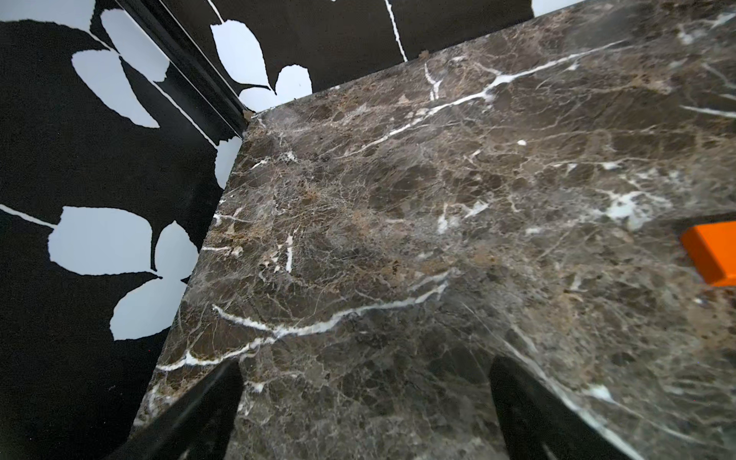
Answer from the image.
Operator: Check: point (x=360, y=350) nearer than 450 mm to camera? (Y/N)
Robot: Y.
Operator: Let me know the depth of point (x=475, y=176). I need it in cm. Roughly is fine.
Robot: 22 cm.
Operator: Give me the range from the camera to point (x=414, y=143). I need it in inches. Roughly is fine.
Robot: 11 in.
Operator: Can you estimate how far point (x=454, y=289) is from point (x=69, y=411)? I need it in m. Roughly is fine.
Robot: 0.36 m.
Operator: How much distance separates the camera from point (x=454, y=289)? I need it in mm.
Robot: 186 mm.
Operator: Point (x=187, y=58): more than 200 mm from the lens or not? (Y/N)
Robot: Y.
